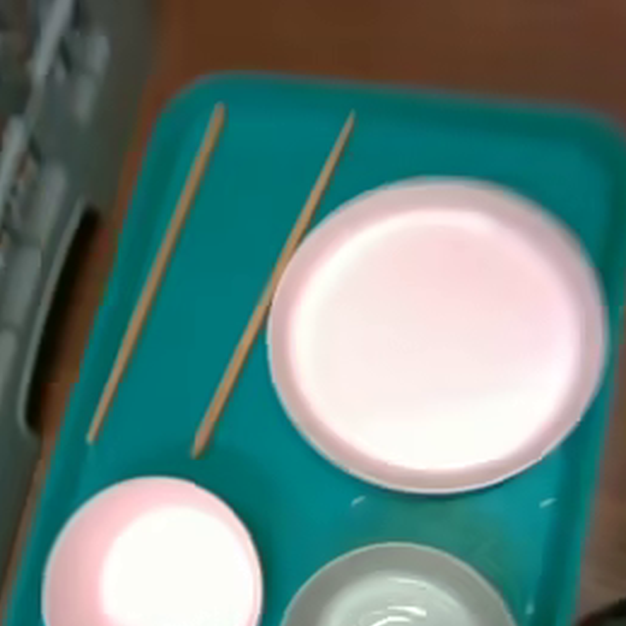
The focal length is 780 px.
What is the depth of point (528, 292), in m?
0.451
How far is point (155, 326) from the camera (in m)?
0.500
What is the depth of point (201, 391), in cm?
48.4
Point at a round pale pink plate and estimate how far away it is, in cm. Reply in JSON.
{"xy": [434, 323], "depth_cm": 46.1}
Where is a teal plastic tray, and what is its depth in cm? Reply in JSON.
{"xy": [542, 150], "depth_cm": 48.0}
